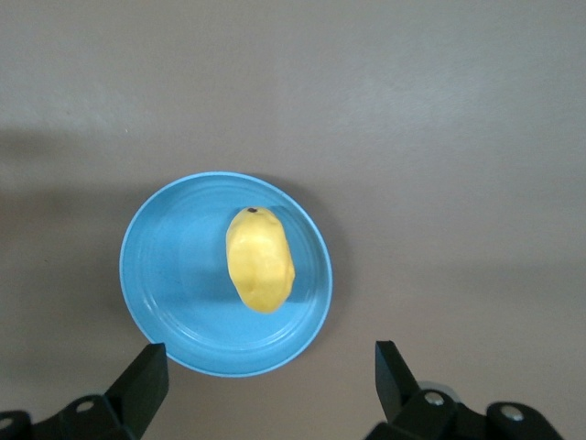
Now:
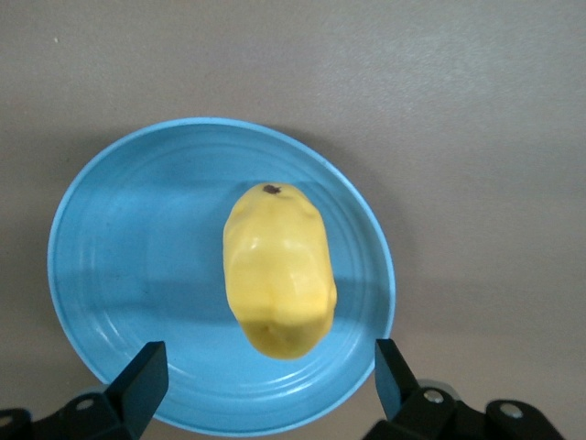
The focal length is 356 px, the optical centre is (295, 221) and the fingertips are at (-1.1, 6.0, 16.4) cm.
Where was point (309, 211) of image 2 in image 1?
[273, 221]
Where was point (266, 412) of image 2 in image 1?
[258, 361]
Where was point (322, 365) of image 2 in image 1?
[293, 325]
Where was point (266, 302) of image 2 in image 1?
[250, 272]
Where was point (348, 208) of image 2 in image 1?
[300, 220]
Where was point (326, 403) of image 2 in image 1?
[296, 349]
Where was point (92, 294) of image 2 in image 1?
[144, 284]
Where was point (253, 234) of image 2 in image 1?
[241, 234]
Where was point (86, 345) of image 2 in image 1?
[140, 316]
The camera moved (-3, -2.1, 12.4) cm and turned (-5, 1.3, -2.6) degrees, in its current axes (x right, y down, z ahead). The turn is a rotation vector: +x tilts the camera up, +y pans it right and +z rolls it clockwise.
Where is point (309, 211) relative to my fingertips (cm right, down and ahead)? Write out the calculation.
In image 1: (273, 221)
Lens distortion: small
Corrected for the turn = (273, 221) rotated by (5, -1.3, 2.6) degrees = (266, 189)
Shift in x = 266 - 309 = -43 px
Pixels from centre = 266 - 295 = -29 px
Depth = (focal length * move right - pixels from centre * move ahead) / shift = (356 * (-3) - (-29) * 12.4) / (-43) = (-1068 - (-359.6)) / (-43) = -708.4 / (-43) = 16.5 cm
Right of the camera = (x - centre x) * depth / focal length = (309 - 295) * 16.5 / 356 = 0.6 cm
Down from the camera = (y - centre y) * depth / focal length = (211 - 221) * 16.5 / 356 = -0.5 cm
Offset = (right, down, depth) - fingertips = (0.6, -0.5, 16.5) - (-1.1, 6.0, 16.4) = (1.7, -6.5, 0.1) cm
Between the fingers? no
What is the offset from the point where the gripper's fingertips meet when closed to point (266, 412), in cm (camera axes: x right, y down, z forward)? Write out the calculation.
In image 1: (258, 361)
Lens distortion: small
Corrected for the turn = (258, 361) rotated by (5, -1.3, 2.6) degrees = (246, 325)
Shift in y = 325 - 412 = -87 px
Pixels from centre = 325 - 221 = 104 px
Depth = (focal length * move down - pixels from centre * move ahead) / shift = (356 * (-2.1) - 104 * 12.4) / (-87) = (-747.6 - 1289.6) / (-87) = -2037.2 / (-87) = 23.4 cm
Right of the camera = (x - centre x) * depth / focal length = (266 - 295) * 23.4 / 356 = -1.9 cm
Down from the camera = (y - centre y) * depth / focal length = (412 - 221) * 23.4 / 356 = 12.6 cm
Offset = (right, down, depth) - fingertips = (-1.9, 12.6, 23.4) - (-1.1, 6.0, 16.4) = (-0.8, 6.6, 7.0) cm
Between the fingers? no
